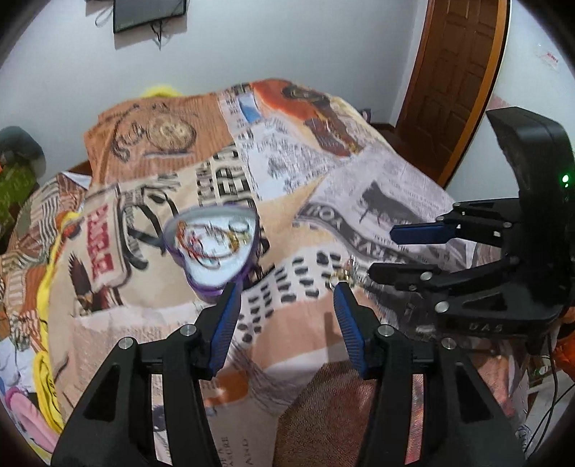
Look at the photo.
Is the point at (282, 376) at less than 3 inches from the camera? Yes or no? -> No.
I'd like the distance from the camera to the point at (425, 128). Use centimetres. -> 157.7 centimetres from the camera.
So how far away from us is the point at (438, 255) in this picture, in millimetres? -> I'd say 200 millimetres.
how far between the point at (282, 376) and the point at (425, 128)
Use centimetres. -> Around 219.3 centimetres, point to point.
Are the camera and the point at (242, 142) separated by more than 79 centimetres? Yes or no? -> No.
